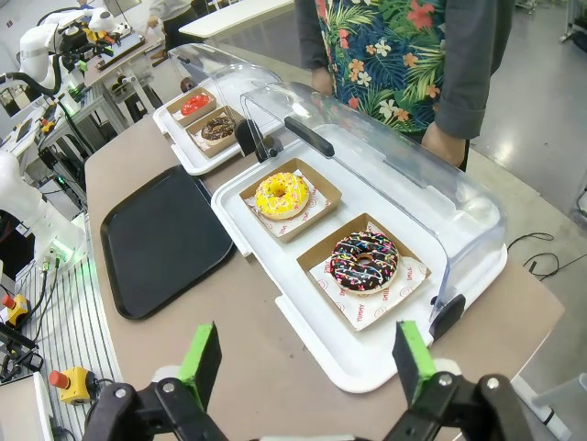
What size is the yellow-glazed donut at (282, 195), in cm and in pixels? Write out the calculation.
Actual size ≈ 9.3 cm
Edges: (255, 196), (308, 196)
Apparent size = 308 − 255 = 53 px
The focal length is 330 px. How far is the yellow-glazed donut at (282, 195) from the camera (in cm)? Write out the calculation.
Distance from the camera = focal length × actual size / apparent size = 330 × 9.3 / 53 = 57.9 cm
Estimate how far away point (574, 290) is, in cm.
101.3
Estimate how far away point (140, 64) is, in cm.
293.9
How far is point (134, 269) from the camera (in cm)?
59.6
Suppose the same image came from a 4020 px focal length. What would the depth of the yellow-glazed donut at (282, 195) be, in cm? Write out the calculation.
Distance from the camera = focal length × actual size / apparent size = 4020 × 9.3 / 53 = 705.4 cm
